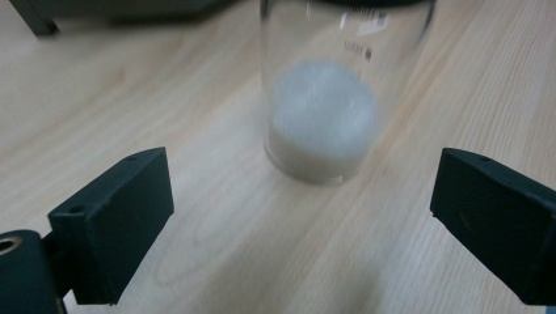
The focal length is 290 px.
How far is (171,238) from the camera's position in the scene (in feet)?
0.552

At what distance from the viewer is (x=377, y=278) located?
0.159 meters

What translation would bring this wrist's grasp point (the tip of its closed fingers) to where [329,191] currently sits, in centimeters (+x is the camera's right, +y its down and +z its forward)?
(2.5, 1.5, 7.6)

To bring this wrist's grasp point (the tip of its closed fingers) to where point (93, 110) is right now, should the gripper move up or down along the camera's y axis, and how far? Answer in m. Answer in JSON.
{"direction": "up", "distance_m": 0.044}

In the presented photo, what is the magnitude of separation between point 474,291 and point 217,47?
271 millimetres

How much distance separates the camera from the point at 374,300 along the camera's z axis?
15.2 centimetres

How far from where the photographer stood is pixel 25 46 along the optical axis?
0.267 metres

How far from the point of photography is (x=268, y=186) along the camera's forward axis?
0.625 feet

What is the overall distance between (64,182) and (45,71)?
129mm

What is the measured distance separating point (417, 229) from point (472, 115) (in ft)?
0.393

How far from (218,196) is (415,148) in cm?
14.7

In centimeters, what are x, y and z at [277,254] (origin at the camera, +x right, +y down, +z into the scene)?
(-0.1, 5.6, 16.5)

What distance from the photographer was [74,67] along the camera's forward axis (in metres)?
0.252

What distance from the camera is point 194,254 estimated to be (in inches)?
6.43

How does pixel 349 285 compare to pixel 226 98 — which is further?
pixel 226 98

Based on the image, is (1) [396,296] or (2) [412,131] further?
(2) [412,131]

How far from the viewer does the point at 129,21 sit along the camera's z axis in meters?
0.290

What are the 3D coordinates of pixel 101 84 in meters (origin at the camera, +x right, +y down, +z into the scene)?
(-0.149, -0.062, 0.239)

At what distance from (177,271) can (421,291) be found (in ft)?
0.443

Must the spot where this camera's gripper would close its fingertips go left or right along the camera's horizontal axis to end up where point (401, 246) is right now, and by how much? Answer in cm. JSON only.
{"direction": "right", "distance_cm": 6.4}

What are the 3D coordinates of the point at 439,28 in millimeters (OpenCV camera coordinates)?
(172, -138, 301)

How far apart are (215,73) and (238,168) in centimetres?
10.0

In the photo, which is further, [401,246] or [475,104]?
[475,104]

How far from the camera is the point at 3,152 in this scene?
198 mm

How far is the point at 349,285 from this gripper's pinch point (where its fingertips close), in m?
0.082
